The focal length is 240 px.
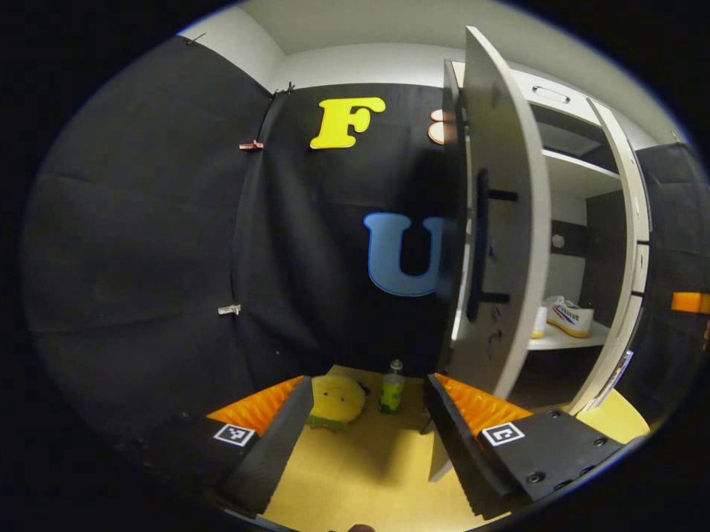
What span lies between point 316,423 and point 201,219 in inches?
29.03

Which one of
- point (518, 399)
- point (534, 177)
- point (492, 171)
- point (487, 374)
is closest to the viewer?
point (534, 177)

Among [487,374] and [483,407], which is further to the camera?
[487,374]

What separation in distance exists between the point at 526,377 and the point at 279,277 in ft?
2.970

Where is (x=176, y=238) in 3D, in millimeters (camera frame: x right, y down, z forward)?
(-523, -93, 541)

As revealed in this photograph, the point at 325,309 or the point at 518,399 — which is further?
the point at 325,309

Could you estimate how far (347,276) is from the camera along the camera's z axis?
2.654 feet

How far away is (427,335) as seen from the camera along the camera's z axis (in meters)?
0.769

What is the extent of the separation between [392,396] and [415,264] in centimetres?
46.8

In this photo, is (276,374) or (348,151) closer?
(348,151)

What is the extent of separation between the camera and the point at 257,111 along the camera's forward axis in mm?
741

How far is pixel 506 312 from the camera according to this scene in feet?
0.566

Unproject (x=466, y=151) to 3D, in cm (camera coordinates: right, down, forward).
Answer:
(19.8, -23.7, 34.8)

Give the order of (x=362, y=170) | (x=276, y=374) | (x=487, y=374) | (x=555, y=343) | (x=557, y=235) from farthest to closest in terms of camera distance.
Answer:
1. (x=276, y=374)
2. (x=362, y=170)
3. (x=557, y=235)
4. (x=555, y=343)
5. (x=487, y=374)

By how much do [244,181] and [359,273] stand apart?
600mm

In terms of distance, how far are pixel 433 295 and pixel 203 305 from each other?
774 millimetres

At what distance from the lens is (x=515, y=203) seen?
0.169m

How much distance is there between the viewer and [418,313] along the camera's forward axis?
2.520 feet

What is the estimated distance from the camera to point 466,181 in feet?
1.175

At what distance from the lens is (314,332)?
85.5 cm

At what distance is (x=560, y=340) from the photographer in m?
0.329

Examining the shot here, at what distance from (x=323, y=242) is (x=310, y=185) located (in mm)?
248

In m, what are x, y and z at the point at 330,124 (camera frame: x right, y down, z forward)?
(-0.107, -0.637, 0.778)
